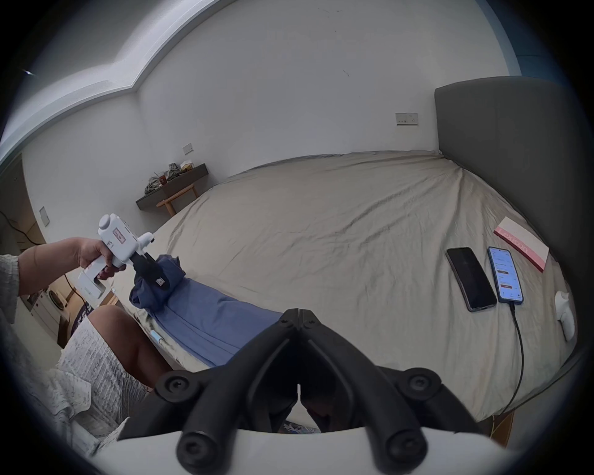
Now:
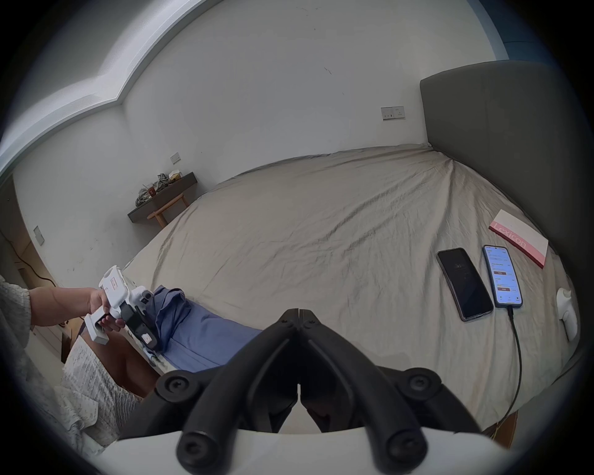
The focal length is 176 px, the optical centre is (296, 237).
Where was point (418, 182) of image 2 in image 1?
[429, 187]
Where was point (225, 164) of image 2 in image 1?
[238, 158]
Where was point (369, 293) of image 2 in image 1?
[385, 282]
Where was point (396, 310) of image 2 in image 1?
[410, 298]
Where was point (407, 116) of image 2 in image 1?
[420, 123]
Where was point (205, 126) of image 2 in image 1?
[220, 119]
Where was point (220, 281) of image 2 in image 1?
[236, 266]
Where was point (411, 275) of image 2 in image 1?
[423, 268]
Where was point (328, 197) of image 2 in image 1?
[343, 194]
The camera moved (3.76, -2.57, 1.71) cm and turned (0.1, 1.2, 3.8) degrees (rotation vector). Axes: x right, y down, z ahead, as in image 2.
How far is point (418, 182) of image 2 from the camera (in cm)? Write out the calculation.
In image 1: (429, 187)
Lens distortion: too large to triangulate
Depth: about 53.9 cm
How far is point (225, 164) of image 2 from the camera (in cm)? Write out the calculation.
In image 1: (238, 158)
Lens distortion: too large to triangulate
Depth: about 154.5 cm
